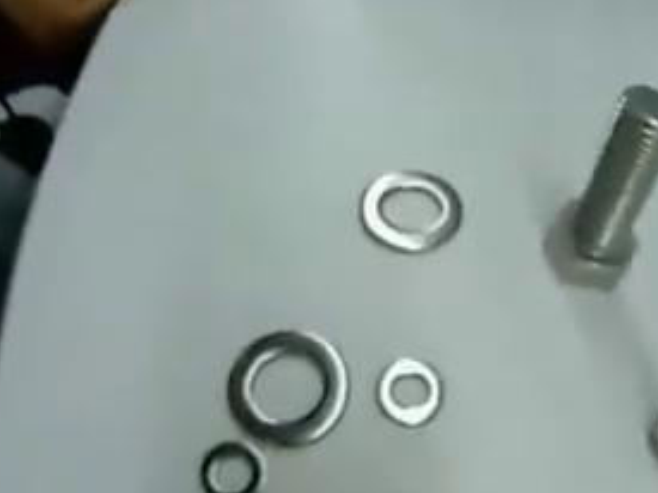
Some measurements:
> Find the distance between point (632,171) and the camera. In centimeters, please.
11.9 cm
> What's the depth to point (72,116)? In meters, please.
0.252 m
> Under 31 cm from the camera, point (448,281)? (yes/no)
yes
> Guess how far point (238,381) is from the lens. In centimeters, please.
14.6 cm
